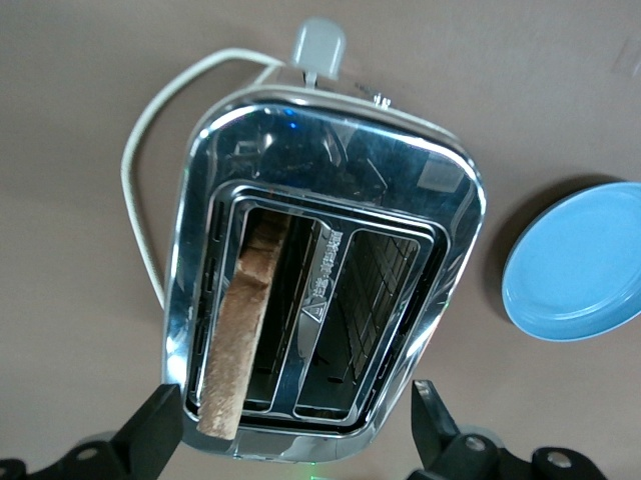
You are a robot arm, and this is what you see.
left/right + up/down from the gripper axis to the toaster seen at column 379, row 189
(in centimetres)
Right: 3.6 centimetres, up: 8.6 centimetres
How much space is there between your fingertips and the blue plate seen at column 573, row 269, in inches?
Around 15.5 inches
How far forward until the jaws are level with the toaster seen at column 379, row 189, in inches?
Around 0.9 inches
